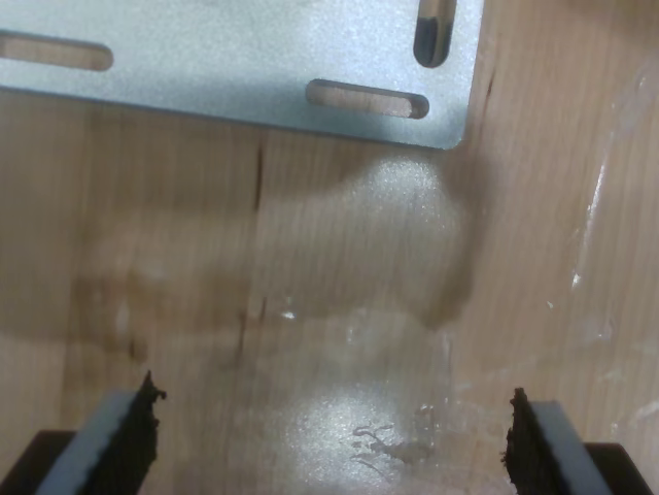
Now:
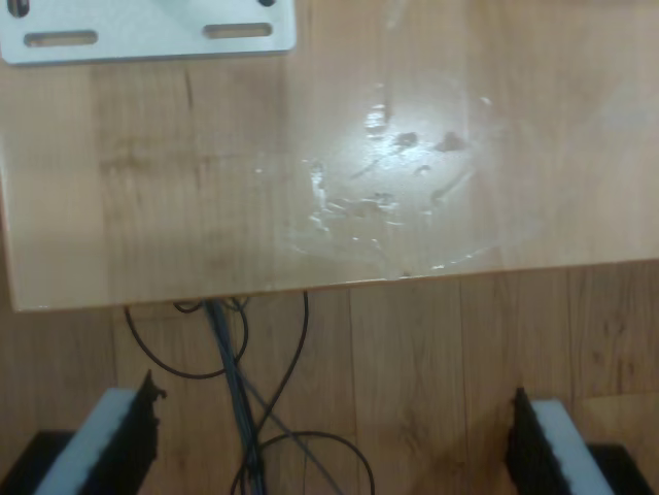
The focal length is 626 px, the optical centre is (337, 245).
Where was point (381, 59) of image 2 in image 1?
[589, 186]
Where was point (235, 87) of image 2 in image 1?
[338, 189]
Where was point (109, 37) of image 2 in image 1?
[133, 64]
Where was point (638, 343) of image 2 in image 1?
hidden
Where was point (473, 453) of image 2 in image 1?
out of view
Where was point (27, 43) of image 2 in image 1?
out of view
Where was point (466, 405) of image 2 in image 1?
hidden
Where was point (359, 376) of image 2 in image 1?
hidden
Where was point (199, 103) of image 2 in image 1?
[270, 206]
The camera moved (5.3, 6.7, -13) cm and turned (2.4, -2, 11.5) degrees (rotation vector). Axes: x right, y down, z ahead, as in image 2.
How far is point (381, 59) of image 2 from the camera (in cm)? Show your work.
Match in image 1: (589, 186)
Lens distortion: small
Corrected for the turn = (589, 186) rotated by (-2.4, 2, -11.5) degrees = (599, 160)
Shift in x = 599 − 381 = 218 px
Pixels from centre = 599 − 337 = 262 px
Depth = (focal length × move right − pixels from centre × move ahead) ÷ shift = (626 × 5.3 − 262 × (-13)) ÷ 218 = (3317.8 − (-3406)) ÷ 218 = 6723.8 ÷ 218 = 30.8 cm
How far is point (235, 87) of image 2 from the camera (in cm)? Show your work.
Match in image 1: (338, 189)
Lens distortion: small
Corrected for the turn = (338, 189) rotated by (-2.4, 2, -11.5) degrees = (351, 214)
Shift in y = 214 − 87 = 127 px
Pixels from centre = 214 − 245 = -31 px
Depth = (focal length × move down − pixels from centre × move ahead) ÷ shift = (626 × 6.7 − (-31) × (-13)) ÷ 127 = (4194.2 − 403) ÷ 127 = 3791.2 ÷ 127 = 29.9 cm
